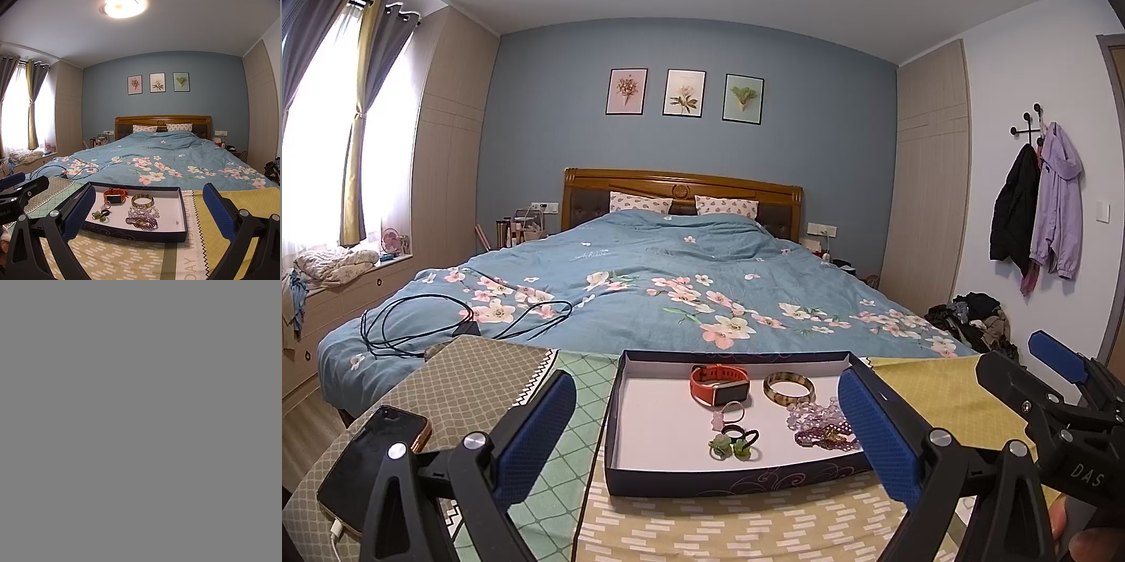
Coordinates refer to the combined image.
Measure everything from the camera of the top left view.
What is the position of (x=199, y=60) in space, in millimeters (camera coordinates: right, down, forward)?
(1128, -1585, 2082)

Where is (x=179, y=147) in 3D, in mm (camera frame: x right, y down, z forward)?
(504, 91, 1621)

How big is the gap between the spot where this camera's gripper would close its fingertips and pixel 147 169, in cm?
63.0

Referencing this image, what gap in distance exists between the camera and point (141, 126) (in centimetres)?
234.1

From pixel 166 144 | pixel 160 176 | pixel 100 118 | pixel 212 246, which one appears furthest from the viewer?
pixel 100 118

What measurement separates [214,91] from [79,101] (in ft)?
9.534

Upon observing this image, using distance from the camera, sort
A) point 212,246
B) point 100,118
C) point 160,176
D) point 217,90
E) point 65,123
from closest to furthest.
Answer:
point 212,246 → point 160,176 → point 217,90 → point 65,123 → point 100,118

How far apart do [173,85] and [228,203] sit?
253.3cm

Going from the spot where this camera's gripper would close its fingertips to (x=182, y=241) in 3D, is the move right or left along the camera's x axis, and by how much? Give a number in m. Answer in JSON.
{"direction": "right", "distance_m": 0.066}

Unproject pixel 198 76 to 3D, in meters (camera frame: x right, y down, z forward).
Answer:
(1.086, -1.233, 2.131)

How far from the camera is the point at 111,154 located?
1179 millimetres

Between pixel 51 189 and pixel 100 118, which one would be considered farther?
pixel 100 118

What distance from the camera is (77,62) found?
94.88 inches

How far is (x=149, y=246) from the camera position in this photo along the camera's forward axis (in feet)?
0.604

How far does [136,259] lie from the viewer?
0.502 feet

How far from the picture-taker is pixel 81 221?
7.3 cm

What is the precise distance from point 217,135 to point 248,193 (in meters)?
2.170

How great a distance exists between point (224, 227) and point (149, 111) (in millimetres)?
2490

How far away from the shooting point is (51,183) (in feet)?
1.441

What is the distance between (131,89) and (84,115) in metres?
1.271

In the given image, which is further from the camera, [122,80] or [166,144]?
[122,80]

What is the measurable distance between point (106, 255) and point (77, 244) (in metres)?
0.066

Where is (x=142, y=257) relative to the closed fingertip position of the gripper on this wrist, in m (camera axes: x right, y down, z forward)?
(-0.009, 0.151, 0.031)

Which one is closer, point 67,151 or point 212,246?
point 212,246

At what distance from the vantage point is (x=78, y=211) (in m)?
0.072

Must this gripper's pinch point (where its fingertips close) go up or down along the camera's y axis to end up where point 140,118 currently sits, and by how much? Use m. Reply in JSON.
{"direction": "up", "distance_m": 0.451}

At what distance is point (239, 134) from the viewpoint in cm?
201.5
